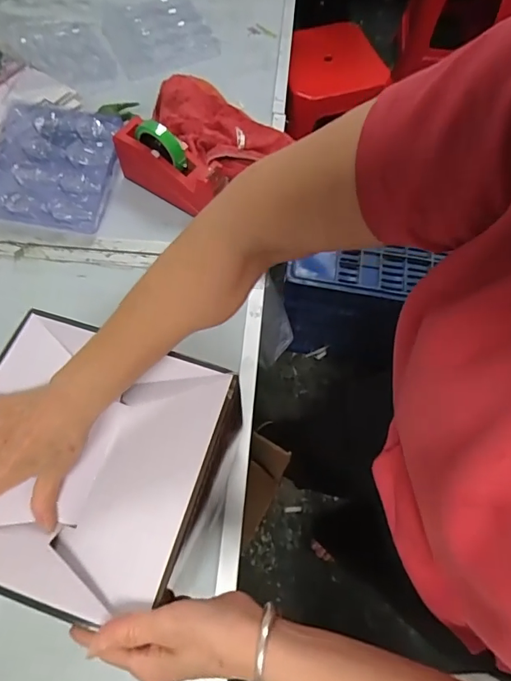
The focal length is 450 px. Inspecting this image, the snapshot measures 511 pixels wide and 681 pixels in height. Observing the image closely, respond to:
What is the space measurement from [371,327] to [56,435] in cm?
97.5

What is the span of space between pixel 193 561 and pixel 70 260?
0.494 meters

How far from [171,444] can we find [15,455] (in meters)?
0.141

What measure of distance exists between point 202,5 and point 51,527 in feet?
3.383

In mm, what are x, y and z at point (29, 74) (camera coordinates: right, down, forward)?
(-445, -526, 845)

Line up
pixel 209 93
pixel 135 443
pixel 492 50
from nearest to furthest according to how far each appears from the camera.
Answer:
pixel 492 50 < pixel 135 443 < pixel 209 93

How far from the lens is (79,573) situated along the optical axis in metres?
0.378

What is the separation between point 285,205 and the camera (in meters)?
0.260

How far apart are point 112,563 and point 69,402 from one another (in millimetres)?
163

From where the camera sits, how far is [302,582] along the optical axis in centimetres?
112.7

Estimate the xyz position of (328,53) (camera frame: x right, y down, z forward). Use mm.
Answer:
(202, -793, 1172)

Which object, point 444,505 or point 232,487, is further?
point 232,487

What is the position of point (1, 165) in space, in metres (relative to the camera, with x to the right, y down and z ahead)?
(-0.454, -0.316, 0.780)

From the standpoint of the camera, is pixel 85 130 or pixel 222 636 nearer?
pixel 222 636

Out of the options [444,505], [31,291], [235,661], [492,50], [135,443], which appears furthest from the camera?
[31,291]

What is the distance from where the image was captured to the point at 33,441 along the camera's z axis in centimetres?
36.6

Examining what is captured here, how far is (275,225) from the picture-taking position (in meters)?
0.274

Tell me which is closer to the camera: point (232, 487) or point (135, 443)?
point (135, 443)

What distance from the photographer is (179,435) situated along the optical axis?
1.515ft

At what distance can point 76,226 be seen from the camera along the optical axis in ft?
2.437

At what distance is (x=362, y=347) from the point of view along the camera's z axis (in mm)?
1251

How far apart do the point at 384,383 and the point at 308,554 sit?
0.487 meters

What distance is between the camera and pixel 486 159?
0.191 meters
